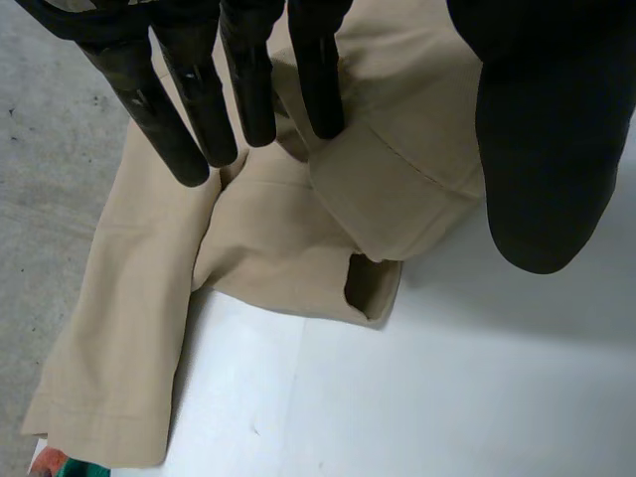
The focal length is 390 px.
### Where along the depth axis is pixel 245,412, counting from the camera? Tell me briefly.
Around 20.9 centimetres.

### Need depth of pixel 115,174 from the camera. Tell me briefly.
Somewhere near 64.0 centimetres.

### Nearer to camera: pixel 589,294, or pixel 19,257? Answer in a sentence.
Pixel 589,294 is nearer the lens.

